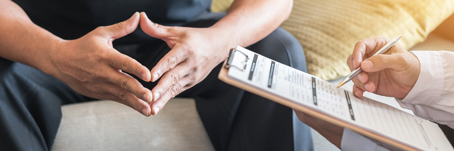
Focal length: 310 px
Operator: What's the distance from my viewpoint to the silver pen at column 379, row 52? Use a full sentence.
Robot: From the viewpoint of this photo, the silver pen at column 379, row 52 is 49.9 centimeters away.
